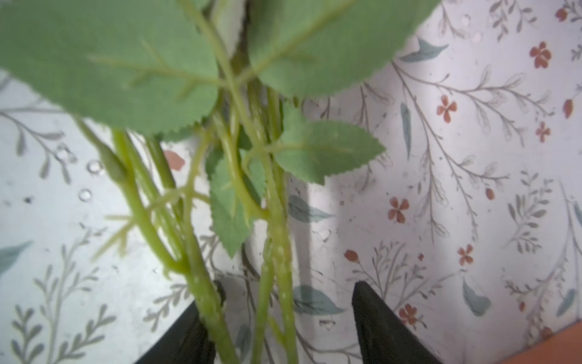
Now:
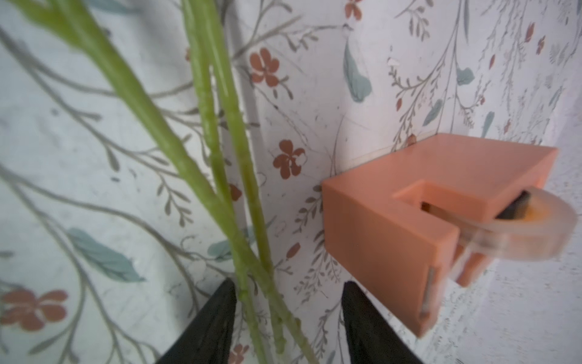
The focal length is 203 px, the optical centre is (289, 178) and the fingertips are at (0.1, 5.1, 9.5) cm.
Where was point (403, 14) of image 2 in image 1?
[510, 243]
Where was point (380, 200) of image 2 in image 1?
out of view
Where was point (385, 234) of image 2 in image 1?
out of view
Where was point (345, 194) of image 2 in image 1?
out of view
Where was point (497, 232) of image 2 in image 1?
out of view
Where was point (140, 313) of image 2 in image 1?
out of view
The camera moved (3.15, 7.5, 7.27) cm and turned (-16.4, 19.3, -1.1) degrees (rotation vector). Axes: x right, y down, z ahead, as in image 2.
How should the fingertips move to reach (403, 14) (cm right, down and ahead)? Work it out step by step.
In image 1: (510, 243)
Lens distortion: small, but non-square pixels can throw off triangulation
Estimated depth ≈ 10.3 cm
Right of the camera ≈ 5.8 cm
Down from the camera ≈ -7.8 cm
From the fingertips = (right, down, depth) - fingertips = (5.8, -7.8, 10.3) - (0.1, 5.1, 9.5) = (5.7, -12.9, 0.8) cm
Between the fingers? no
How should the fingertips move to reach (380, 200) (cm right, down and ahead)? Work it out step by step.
In image 1: out of view, so can't triangulate
Estimated depth ≈ 8.4 cm
Right of the camera = (x - centre x) * depth / focal length = (380 - 289) * 8.4 / 203 = 3.8 cm
Down from the camera = (y - centre y) * depth / focal length = (200 - 178) * 8.4 / 203 = 0.9 cm
From the fingertips = (right, down, depth) - fingertips = (3.8, 0.9, 8.4) - (0.1, 5.1, 9.5) = (3.7, -4.2, -1.1) cm
Between the fingers? no
